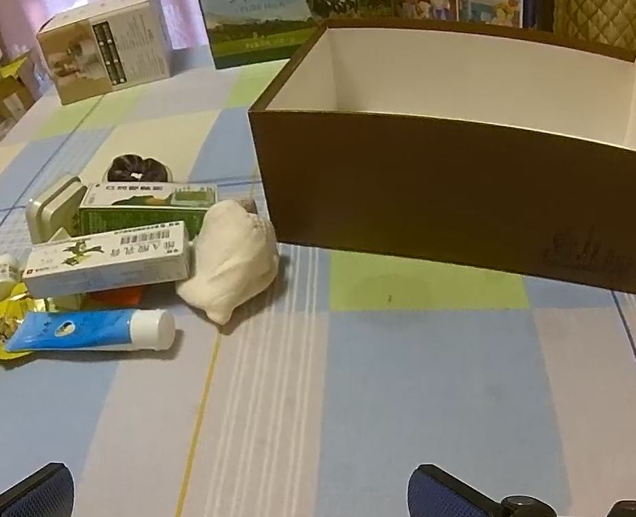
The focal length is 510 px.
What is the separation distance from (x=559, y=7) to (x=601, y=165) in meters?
0.585

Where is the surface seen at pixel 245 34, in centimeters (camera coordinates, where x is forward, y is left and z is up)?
(71.3, 9.5, 33.7)

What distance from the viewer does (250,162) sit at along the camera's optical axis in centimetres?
52.9

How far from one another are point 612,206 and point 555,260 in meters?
0.065

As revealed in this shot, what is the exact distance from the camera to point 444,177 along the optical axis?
34.1cm

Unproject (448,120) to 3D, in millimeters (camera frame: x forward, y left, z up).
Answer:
(313, -83, 89)

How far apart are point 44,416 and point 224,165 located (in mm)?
315

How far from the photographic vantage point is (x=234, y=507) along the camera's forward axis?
25.6 centimetres

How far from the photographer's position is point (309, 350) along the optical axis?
1.107 ft

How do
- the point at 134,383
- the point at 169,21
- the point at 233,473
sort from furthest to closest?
the point at 169,21, the point at 134,383, the point at 233,473

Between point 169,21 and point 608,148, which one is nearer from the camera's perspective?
point 608,148

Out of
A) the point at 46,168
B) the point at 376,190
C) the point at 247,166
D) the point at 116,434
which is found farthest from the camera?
the point at 46,168

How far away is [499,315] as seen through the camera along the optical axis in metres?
0.348

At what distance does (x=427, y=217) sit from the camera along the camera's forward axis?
1.209 ft

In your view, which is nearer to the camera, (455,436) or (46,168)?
(455,436)

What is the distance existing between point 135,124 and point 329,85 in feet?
0.874

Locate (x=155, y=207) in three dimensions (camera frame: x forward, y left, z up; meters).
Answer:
(0.396, 0.127, 0.043)

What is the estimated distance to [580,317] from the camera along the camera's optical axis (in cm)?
34.0

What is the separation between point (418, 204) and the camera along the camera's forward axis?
14.25 inches

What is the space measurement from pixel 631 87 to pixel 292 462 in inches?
19.96

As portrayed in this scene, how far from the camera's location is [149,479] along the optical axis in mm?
270

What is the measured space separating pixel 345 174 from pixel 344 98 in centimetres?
25.4
